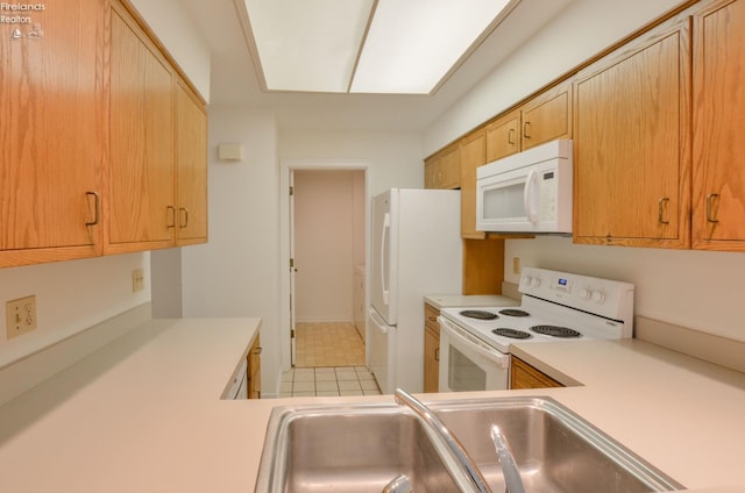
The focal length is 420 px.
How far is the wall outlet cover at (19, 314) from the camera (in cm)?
119.0
